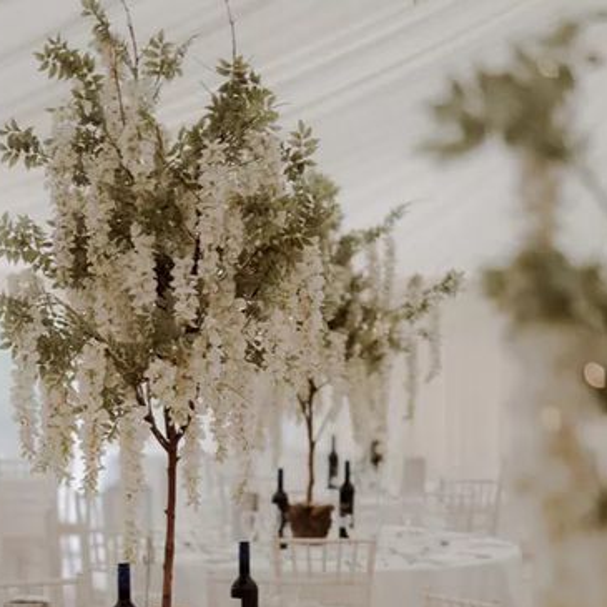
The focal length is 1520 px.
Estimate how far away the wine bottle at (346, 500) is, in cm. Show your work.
Edge pixels: (348, 460), (344, 537)
True size ≈ 37.2 cm
Apparent size = √((348 − 344)² + (537 − 460)²) = 77 px
Distance = focal length × true size / apparent size = 1520 × 37.2 / 77 = 734.3 cm
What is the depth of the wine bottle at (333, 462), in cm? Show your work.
Edge pixels: (334, 436), (332, 489)
True size ≈ 30.4 cm
Apparent size = √((334 − 332)² + (489 − 436)²) = 53 px
Distance = focal length × true size / apparent size = 1520 × 30.4 / 53 = 871.8 cm
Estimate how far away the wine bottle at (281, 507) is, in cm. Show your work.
Edge pixels: (279, 467), (283, 539)
True size ≈ 34.8 cm
Apparent size = √((283 − 279)² + (539 − 467)²) = 72 px
Distance = focal length × true size / apparent size = 1520 × 34.8 / 72 = 734.7 cm
